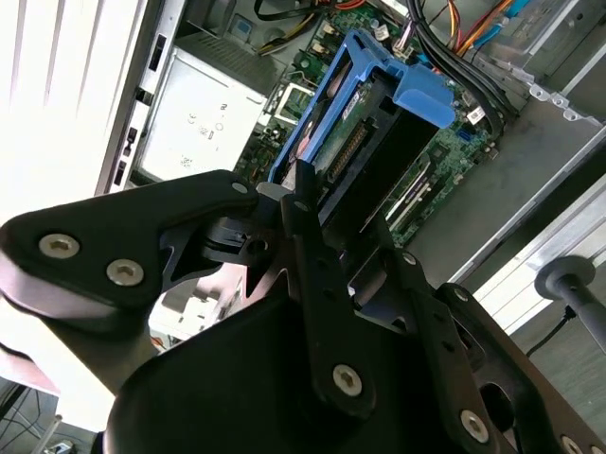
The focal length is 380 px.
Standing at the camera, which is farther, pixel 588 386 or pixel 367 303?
pixel 588 386

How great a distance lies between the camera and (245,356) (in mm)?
68

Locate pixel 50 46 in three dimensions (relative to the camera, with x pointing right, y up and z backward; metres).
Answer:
(-0.294, 0.209, -0.434)

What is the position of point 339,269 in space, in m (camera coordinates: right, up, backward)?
(0.009, -0.011, -0.093)

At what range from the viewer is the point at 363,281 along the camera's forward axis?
12.8cm

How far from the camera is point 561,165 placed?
0.304m

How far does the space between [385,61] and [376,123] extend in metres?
0.025

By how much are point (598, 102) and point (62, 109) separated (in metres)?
0.583

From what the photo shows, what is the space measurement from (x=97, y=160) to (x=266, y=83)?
0.529 feet

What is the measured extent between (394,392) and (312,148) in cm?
10.9

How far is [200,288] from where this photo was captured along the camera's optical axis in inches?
24.06

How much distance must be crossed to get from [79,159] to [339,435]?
56.0 centimetres

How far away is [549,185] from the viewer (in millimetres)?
306

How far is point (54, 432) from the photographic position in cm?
237.4

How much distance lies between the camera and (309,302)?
77 millimetres

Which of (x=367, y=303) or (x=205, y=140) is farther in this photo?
(x=205, y=140)

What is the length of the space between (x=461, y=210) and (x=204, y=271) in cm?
39.6

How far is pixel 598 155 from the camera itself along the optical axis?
11.26 inches

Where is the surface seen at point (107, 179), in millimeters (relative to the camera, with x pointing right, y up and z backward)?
(-171, 40, -327)

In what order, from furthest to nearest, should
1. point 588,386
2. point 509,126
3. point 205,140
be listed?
point 588,386, point 509,126, point 205,140

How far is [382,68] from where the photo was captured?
0.421ft

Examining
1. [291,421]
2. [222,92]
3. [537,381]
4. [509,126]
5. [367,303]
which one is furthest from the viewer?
[509,126]

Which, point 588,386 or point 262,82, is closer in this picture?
point 262,82
